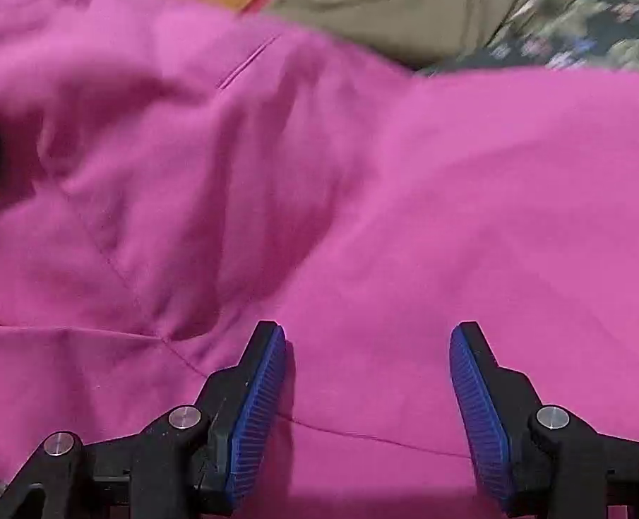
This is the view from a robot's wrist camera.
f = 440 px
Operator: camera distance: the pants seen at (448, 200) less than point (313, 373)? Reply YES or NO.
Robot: NO
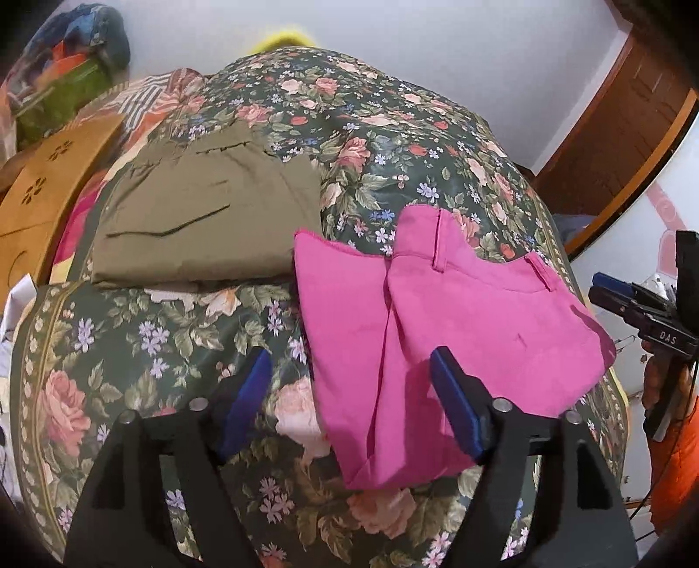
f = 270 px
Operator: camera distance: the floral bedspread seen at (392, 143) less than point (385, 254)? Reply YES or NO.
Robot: NO
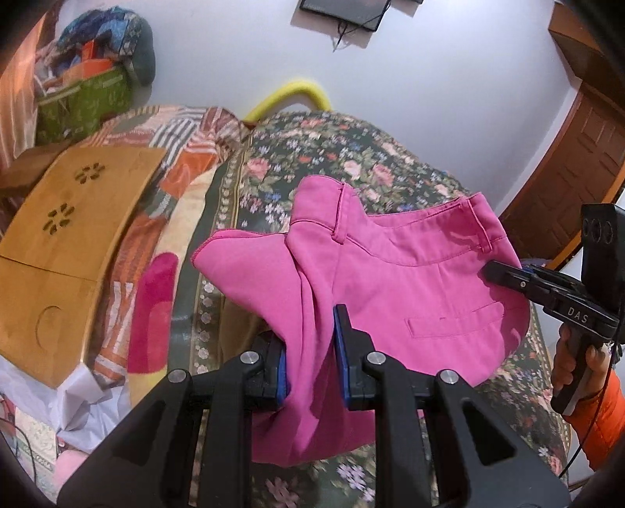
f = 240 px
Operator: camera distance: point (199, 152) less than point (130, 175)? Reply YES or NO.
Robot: NO
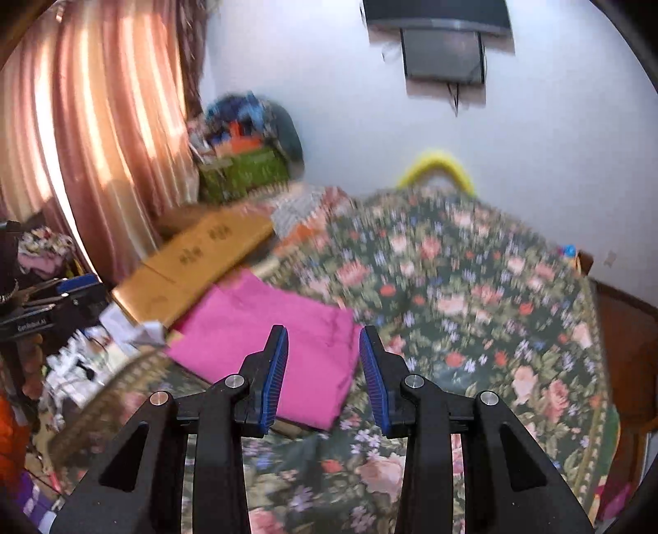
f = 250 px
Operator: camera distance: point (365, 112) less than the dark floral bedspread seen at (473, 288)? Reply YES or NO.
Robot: NO
